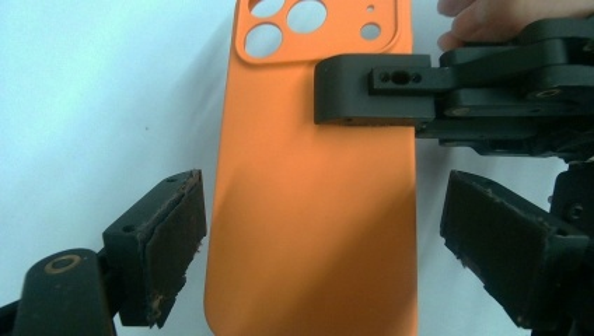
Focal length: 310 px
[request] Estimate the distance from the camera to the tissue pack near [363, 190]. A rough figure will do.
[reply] No tissue pack in view
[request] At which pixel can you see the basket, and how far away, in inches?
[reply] Not in the image
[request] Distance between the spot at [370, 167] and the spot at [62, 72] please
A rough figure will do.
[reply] Approx. 7 inches
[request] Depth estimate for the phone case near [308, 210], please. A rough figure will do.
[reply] Approx. 3 inches
